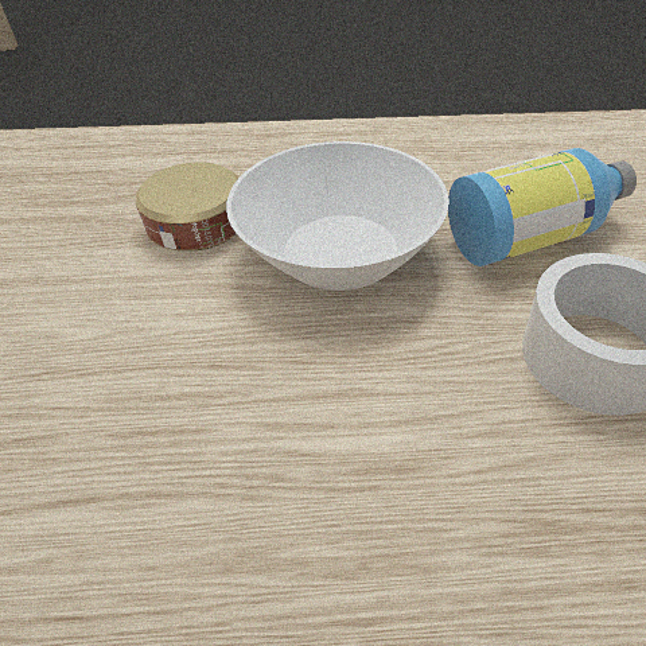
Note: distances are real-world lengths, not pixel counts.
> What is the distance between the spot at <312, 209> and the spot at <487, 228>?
6.1 in
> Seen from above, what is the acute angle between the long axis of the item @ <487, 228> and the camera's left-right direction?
21°
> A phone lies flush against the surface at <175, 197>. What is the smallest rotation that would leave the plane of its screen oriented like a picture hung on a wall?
90°
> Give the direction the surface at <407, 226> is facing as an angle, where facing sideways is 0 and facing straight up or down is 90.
37°
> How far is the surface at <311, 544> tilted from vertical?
90°
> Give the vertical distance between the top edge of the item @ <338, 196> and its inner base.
1.9 in
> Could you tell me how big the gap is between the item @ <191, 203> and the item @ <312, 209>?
0.6 in
